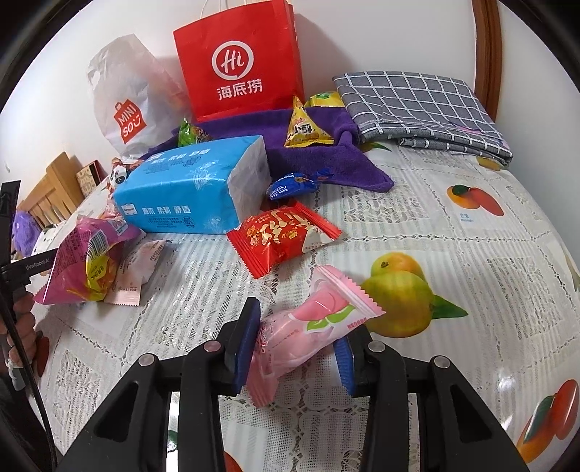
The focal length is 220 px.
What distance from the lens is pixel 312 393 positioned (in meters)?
0.095

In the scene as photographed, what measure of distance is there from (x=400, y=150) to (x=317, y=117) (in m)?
0.162

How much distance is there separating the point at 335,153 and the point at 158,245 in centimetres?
18.4

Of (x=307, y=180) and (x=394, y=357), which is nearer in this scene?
(x=394, y=357)

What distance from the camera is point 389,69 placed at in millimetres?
356

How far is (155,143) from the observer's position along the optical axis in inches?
15.69

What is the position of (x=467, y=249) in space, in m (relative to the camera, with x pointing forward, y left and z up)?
(0.144, -0.142, -0.002)

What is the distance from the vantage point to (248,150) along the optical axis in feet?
0.574

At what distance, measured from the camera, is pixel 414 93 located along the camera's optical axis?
0.323 metres

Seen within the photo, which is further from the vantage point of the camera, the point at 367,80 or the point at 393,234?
the point at 367,80

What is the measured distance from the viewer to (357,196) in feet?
0.668

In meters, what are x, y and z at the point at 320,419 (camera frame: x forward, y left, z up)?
(0.085, -0.013, -0.084)

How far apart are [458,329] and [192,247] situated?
0.211 m

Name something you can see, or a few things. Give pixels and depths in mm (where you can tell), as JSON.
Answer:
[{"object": "glossy clear plastic sheet", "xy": [471, 254]}, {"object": "purple towel", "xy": [311, 152], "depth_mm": 208}, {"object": "pink snack packet", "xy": [308, 326], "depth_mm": 96}, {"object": "red paper bag", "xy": [239, 61], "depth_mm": 295}, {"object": "grey checked cloth", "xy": [417, 105], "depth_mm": 313}]

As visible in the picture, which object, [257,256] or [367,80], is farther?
[367,80]

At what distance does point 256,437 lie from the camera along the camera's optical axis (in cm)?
8.1

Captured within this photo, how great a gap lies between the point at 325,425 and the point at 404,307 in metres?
0.082

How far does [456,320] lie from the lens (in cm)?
10.8
